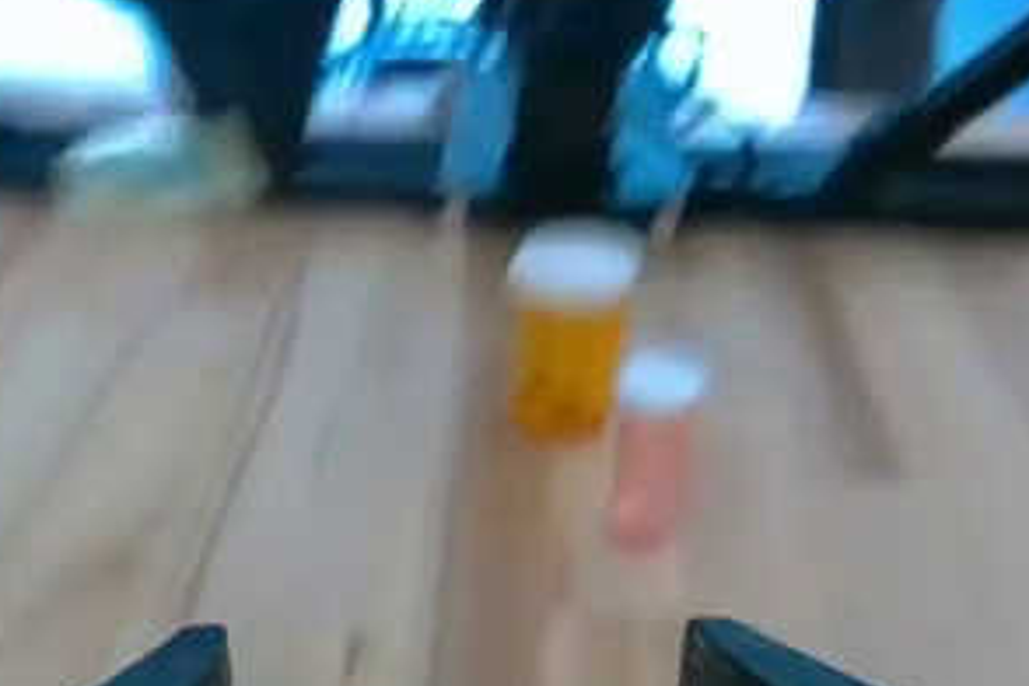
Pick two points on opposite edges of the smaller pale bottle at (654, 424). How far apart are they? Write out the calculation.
True size ≈ 7.0 cm
Edges: (630, 550), (670, 348)
Size in the image = √((670 − 630)² + (550 − 348)²) = 206 px
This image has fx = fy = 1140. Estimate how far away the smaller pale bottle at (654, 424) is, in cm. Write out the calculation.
Distance from the camera = focal length × true size / size in the image = 1140 × 7.0 / 206 = 38.7 cm
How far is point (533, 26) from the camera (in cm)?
54.8
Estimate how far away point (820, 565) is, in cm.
37.7
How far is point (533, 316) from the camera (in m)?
0.413
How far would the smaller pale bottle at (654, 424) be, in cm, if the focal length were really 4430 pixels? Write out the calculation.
Distance from the camera = focal length × true size / size in the image = 4430 × 7.0 / 206 = 150.5 cm
